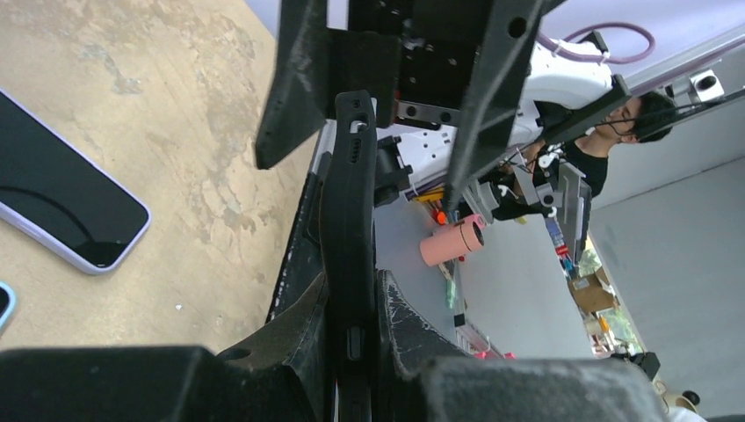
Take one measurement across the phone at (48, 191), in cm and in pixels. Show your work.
True size ≈ 7.5 cm
Edges: (19, 229), (79, 152)
Size in the image = √((79 - 19)² + (229 - 152)²) = 98 px
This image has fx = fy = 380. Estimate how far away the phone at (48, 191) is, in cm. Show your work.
Depth = focal length × true size / size in the image = 380 × 7.5 / 98 = 29.1 cm
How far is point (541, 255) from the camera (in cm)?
254.1
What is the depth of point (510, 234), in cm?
259.7
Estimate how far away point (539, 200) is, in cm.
91.1
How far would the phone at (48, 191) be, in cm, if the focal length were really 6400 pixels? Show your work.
Depth = focal length × true size / size in the image = 6400 × 7.5 / 98 = 489.8 cm
